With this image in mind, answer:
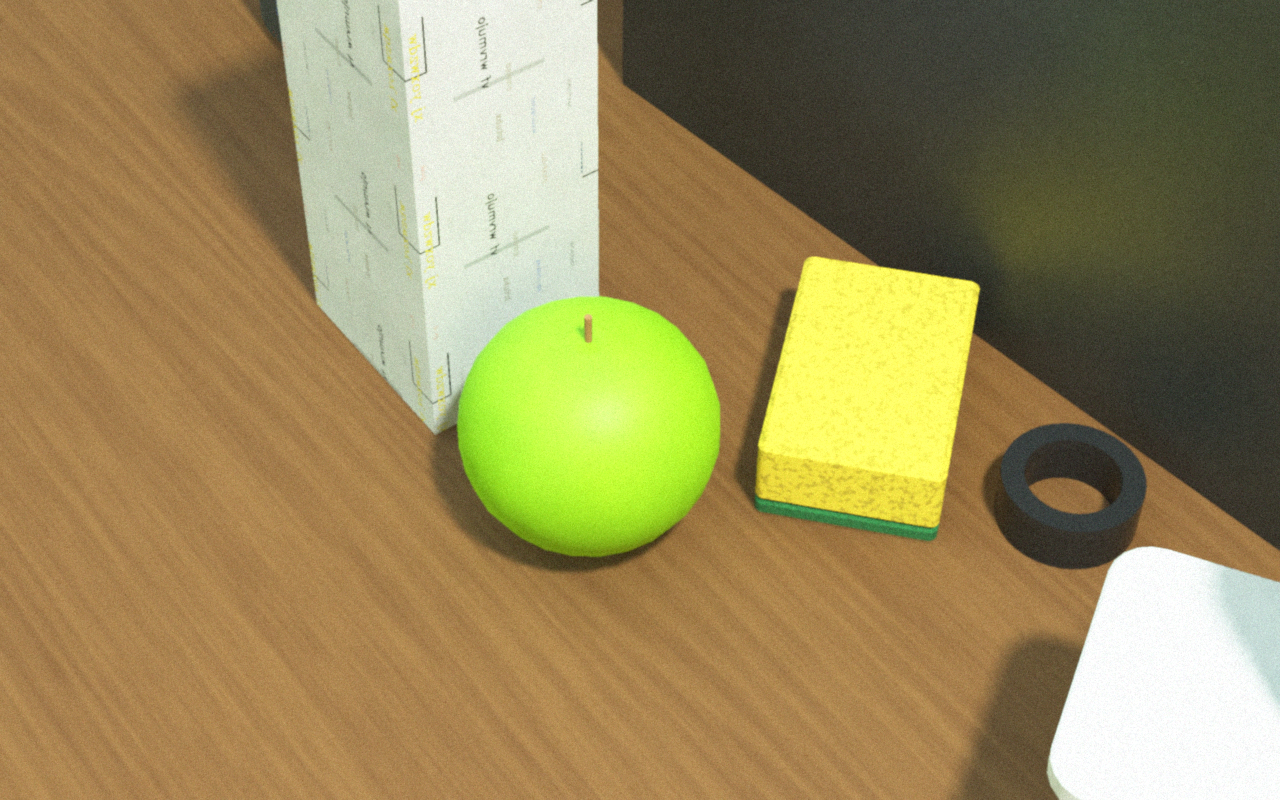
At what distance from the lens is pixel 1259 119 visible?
2.142 ft

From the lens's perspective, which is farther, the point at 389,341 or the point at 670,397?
the point at 389,341

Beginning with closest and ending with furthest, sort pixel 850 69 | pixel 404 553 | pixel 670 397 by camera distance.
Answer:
pixel 670 397 < pixel 404 553 < pixel 850 69

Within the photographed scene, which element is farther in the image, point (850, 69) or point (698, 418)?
point (850, 69)

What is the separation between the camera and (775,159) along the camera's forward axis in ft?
2.781

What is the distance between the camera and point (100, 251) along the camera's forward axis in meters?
0.833

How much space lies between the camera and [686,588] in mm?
727

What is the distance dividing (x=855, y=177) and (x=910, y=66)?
0.065m

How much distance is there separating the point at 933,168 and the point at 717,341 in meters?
0.098

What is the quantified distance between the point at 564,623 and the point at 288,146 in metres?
0.257

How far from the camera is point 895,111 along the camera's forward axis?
0.779m

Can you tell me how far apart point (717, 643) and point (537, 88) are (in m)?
0.182

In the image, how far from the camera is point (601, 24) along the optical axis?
0.929 meters

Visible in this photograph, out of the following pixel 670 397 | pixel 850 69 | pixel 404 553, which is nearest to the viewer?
pixel 670 397

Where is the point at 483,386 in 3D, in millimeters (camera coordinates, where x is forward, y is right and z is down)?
(700, -48, -4)

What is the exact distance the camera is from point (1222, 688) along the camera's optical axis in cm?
59.3

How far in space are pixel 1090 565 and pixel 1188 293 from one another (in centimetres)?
9.4

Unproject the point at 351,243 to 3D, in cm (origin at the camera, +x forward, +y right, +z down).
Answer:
(75.7, -9.7, -5.2)

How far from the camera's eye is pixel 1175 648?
0.602 m

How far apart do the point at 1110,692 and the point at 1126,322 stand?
185 millimetres

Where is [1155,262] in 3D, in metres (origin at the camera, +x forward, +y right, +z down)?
(0.717, 0.164, -0.044)

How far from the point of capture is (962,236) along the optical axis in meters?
0.785

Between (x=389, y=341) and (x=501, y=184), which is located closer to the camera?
(x=501, y=184)
